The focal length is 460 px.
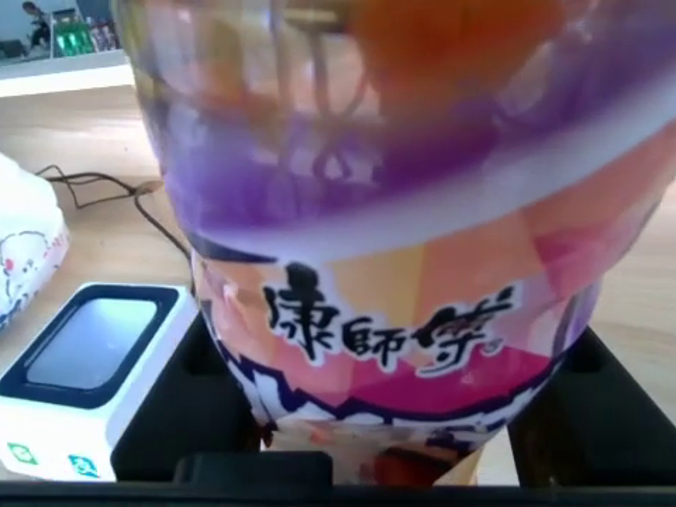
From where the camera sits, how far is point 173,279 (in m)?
0.445

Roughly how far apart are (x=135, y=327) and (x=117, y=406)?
5.8cm

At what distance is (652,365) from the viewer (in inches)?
10.96

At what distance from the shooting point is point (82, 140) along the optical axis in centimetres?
70.1

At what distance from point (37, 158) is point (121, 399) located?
690 mm

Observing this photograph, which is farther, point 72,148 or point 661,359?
point 72,148

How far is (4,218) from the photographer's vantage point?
42.0cm

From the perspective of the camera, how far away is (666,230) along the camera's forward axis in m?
0.380

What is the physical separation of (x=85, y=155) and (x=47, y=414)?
58.4cm

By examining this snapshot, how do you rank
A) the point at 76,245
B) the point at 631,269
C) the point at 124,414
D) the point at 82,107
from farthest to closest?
the point at 82,107, the point at 76,245, the point at 631,269, the point at 124,414

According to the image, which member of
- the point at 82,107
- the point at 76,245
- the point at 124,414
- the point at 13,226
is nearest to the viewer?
the point at 124,414

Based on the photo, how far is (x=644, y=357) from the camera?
28.4cm

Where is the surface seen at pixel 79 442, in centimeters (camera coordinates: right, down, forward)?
(-12.8, 9.4, 23.0)

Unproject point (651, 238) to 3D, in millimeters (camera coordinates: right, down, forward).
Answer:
(259, -12, 375)

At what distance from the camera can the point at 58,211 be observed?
0.476 metres

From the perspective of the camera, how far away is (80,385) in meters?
0.259

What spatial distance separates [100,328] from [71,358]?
0.077 feet

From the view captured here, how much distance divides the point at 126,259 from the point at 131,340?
243 mm

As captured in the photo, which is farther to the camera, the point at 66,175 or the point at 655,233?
the point at 66,175

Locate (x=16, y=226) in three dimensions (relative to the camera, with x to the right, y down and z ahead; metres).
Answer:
(-0.296, -0.025, 0.426)

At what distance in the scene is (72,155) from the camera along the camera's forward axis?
28.83 inches

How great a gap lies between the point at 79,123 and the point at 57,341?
504mm

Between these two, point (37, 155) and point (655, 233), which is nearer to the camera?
point (655, 233)
